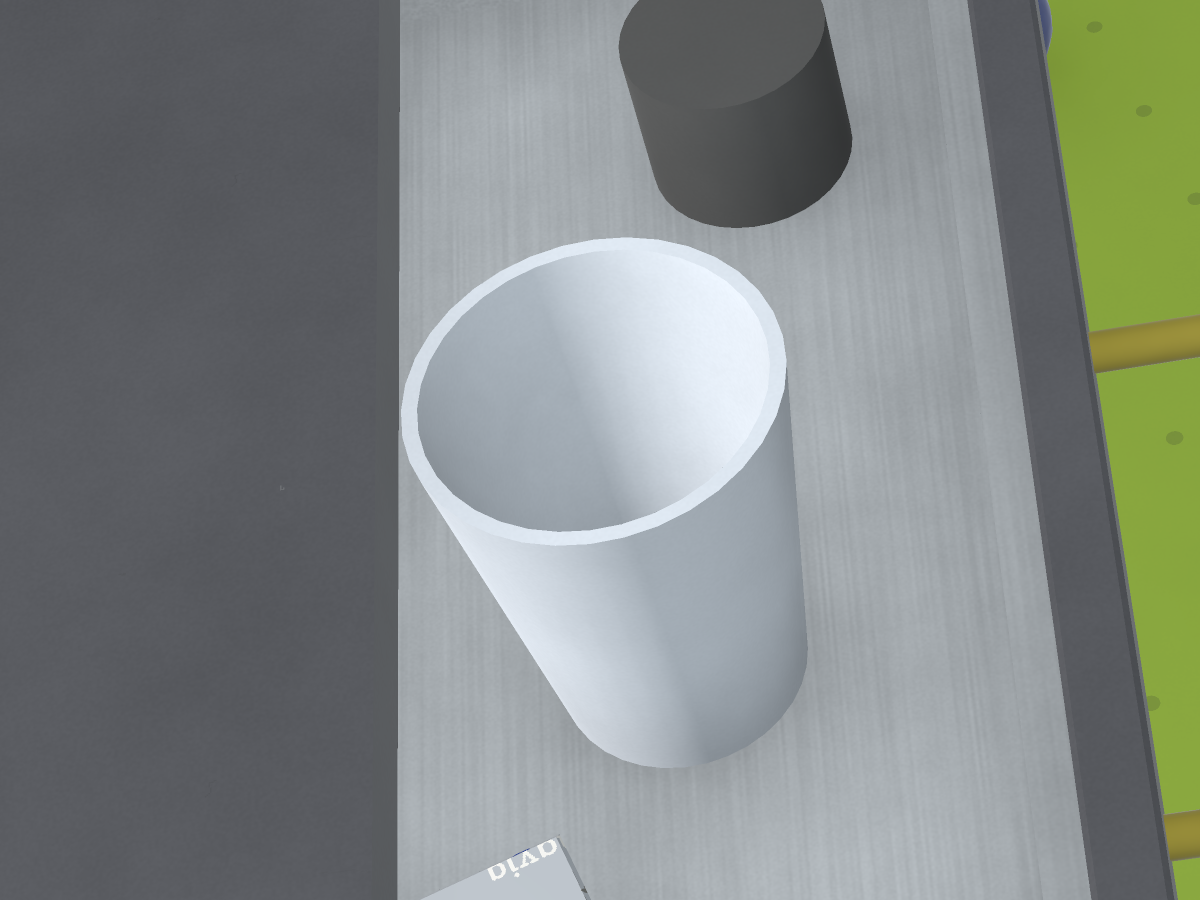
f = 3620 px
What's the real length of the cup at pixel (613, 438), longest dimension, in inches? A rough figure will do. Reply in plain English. In real life, the cup at pixel (613, 438) is about 4 in long.
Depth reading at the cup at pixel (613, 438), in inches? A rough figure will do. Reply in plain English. The cup at pixel (613, 438) is at a depth of 28 in.
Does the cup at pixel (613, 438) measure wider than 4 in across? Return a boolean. false
